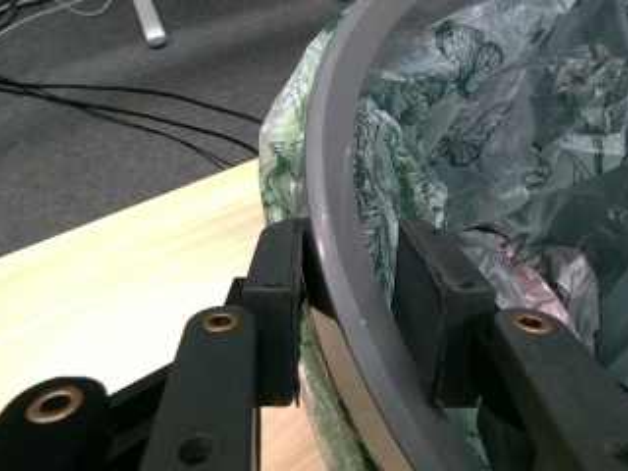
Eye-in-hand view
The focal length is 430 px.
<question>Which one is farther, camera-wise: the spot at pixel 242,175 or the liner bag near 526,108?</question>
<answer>spot at pixel 242,175</answer>
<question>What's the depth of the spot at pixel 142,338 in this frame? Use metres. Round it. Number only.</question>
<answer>0.37</answer>
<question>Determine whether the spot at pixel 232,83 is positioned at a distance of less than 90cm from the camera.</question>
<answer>no</answer>
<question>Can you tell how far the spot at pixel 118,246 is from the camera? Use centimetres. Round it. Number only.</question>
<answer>41</answer>
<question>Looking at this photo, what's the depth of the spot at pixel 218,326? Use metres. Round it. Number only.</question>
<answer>0.07</answer>
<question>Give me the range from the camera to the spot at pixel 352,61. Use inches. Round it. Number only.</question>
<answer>5</answer>
